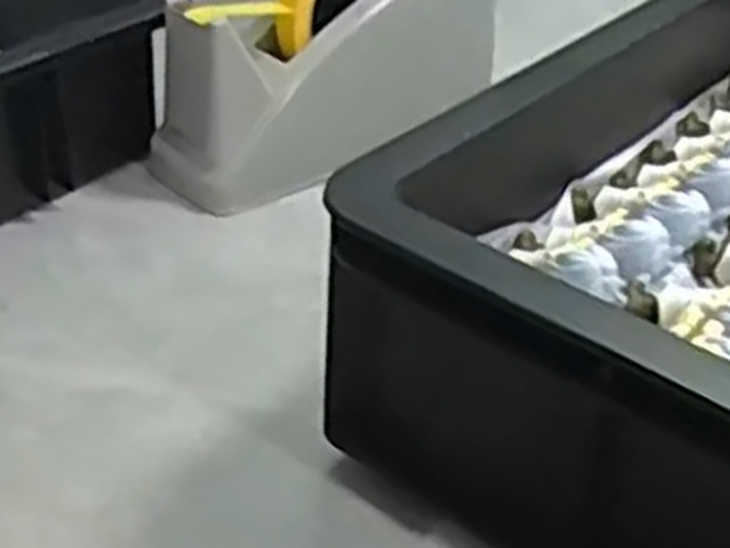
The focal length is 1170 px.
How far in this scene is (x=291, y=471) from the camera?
1.564 feet

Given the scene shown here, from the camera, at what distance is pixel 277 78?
0.632 m

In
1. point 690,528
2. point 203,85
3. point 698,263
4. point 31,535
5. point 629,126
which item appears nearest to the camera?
point 690,528

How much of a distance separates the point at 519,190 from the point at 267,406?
14.3 centimetres

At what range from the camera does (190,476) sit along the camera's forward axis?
1.538 feet

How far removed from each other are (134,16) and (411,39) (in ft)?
0.515

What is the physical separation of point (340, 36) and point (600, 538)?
13.77 inches

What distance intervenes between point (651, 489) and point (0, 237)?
0.369 meters

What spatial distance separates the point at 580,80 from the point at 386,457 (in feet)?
0.593

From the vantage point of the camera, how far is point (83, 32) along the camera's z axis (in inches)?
23.22

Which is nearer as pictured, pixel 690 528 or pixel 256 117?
pixel 690 528

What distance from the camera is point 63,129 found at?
603 mm

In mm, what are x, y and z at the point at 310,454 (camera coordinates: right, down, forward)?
(-23, 76, 487)

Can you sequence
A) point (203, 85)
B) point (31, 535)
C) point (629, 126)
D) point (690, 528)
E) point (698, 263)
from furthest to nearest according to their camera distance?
point (203, 85) > point (629, 126) > point (698, 263) > point (31, 535) > point (690, 528)

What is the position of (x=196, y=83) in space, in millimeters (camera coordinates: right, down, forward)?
(-86, -97, 613)

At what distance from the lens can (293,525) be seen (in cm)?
45.1

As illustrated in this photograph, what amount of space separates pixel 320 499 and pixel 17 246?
0.235m

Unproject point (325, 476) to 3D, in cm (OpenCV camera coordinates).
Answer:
(-1.6, 8.3, 47.9)

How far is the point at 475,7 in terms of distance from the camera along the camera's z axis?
696 mm

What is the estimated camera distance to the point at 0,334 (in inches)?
21.46

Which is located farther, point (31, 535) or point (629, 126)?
point (629, 126)

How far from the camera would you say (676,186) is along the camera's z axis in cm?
51.4

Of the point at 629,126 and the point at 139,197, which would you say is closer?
the point at 629,126
